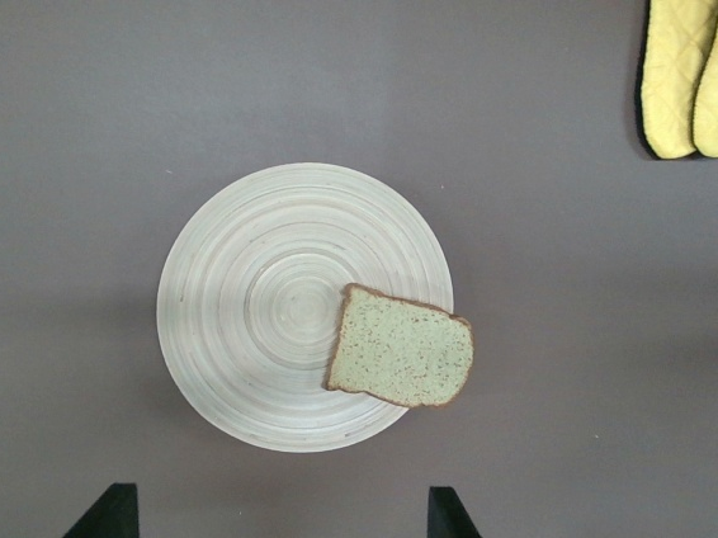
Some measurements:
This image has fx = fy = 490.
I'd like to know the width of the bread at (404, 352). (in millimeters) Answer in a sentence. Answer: To fit around the bread at (404, 352), the fingers should spread 138 mm.
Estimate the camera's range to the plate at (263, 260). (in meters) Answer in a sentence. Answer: The camera is separated from the plate at (263, 260) by 0.501 m.
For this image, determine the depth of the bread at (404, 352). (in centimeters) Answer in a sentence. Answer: The range from the camera to the bread at (404, 352) is 50.6 cm.
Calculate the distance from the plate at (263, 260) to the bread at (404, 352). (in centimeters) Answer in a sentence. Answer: The distance of the plate at (263, 260) from the bread at (404, 352) is about 17.2 cm.
